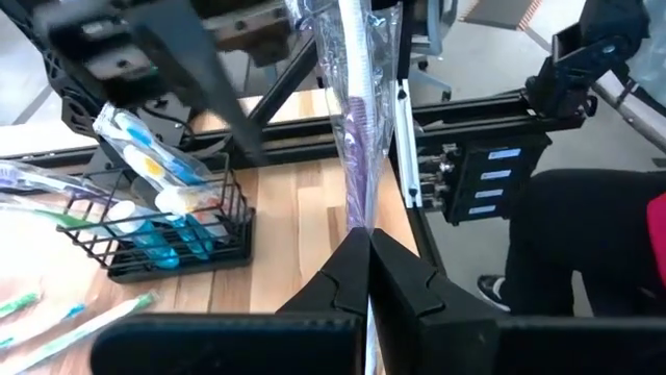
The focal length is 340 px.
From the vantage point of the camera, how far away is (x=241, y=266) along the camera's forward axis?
0.369 m

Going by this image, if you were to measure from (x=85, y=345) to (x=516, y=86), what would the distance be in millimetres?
2359

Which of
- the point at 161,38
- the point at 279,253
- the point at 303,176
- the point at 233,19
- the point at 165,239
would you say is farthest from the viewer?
the point at 303,176

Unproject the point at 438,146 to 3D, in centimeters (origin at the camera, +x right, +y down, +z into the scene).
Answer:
(15.0, -6.5, 48.9)

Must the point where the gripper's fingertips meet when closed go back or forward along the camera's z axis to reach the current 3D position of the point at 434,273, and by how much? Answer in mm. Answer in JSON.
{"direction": "back", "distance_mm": 35}

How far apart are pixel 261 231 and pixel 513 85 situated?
2.185m

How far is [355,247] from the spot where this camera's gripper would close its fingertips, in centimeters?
2.1

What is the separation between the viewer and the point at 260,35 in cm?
18.7

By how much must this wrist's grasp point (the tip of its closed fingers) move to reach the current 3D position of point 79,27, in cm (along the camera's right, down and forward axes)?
(-12.4, -9.2, 3.9)

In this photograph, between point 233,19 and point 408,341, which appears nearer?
point 408,341

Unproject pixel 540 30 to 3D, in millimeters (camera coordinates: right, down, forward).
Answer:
(1541, -1200, 2501)

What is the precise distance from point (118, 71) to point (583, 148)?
2.094 meters

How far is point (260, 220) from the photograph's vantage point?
0.410 meters

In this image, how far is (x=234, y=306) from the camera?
0.341 m

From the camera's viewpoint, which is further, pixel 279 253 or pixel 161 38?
pixel 279 253

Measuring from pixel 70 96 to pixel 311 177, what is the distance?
0.943 ft

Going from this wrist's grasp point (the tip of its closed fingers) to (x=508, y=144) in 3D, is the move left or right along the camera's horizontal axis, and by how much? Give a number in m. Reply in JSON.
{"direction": "right", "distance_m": 0.236}

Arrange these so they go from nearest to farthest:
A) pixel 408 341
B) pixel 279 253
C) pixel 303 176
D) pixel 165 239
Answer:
1. pixel 408 341
2. pixel 165 239
3. pixel 279 253
4. pixel 303 176

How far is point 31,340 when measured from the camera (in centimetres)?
33.1

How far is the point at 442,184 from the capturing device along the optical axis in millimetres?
553

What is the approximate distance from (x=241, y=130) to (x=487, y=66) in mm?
2500

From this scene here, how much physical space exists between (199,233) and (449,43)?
8.782 feet

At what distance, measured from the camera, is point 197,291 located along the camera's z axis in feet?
1.162

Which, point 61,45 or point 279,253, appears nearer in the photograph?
point 61,45

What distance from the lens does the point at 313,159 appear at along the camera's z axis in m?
0.473

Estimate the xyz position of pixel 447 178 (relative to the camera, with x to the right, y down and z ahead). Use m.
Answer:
(0.180, -0.019, 0.536)

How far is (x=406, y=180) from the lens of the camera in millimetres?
409
